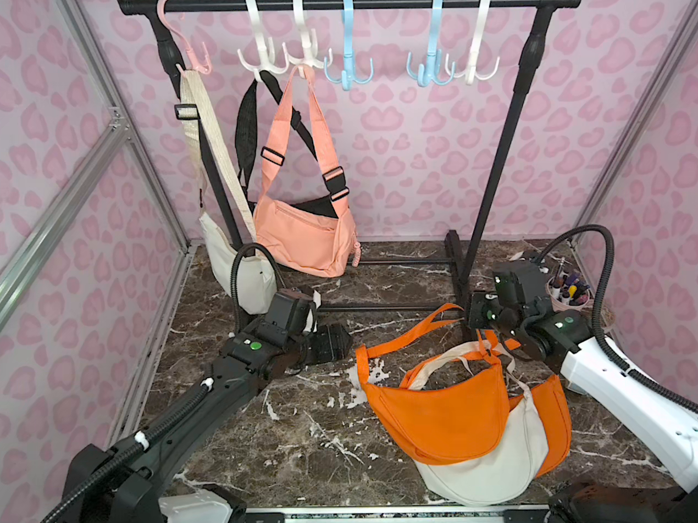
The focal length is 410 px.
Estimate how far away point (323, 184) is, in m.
0.797
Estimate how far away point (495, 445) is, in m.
0.802
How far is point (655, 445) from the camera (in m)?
0.456
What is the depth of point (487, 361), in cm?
94.1
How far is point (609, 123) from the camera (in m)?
0.989
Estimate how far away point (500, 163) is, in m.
0.805
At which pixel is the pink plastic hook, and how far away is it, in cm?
(206, 68), 65.8 cm
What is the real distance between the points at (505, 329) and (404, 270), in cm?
53.1
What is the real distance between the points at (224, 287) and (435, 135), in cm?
64.8
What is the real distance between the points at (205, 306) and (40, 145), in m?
0.501
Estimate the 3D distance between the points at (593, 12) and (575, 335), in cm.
68.2
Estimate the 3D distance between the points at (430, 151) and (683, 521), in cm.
86.0
